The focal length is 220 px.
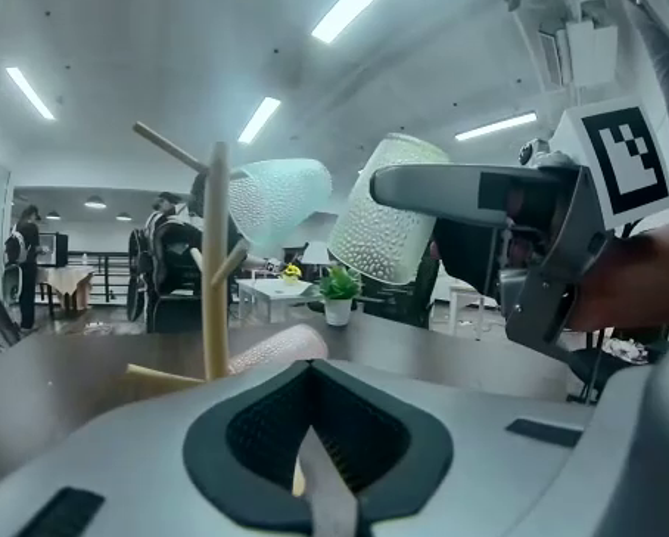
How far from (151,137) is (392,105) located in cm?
400.8

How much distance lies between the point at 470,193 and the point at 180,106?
4.476m

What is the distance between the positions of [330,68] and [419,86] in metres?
1.291

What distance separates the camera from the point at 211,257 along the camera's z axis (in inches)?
6.59

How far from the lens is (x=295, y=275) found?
183.0cm

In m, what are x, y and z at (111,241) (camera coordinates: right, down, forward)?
(-4.956, -0.549, 3.508)

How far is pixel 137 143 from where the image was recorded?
2.628m

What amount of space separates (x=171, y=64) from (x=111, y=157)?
194.8cm

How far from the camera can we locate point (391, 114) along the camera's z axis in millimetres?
3270

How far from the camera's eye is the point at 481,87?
7.817 ft

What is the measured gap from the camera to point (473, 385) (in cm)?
39.2

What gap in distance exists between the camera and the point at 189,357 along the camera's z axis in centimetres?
43.6

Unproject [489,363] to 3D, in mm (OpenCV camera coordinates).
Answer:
(385, 234, 484)

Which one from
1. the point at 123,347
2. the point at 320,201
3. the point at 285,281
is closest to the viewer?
the point at 320,201

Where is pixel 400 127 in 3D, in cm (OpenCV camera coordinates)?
(126.3, -254.2, 362.0)

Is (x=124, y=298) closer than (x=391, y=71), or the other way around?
(x=391, y=71)

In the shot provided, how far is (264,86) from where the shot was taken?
2605 mm

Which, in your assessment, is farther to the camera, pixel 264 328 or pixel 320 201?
pixel 264 328

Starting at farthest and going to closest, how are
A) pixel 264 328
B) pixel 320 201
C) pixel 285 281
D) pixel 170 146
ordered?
pixel 285 281 > pixel 264 328 > pixel 320 201 > pixel 170 146

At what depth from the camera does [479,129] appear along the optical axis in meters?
2.643

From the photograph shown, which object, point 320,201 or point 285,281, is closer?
point 320,201

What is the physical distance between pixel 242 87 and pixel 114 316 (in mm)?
3939

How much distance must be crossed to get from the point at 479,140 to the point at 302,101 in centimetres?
346.4
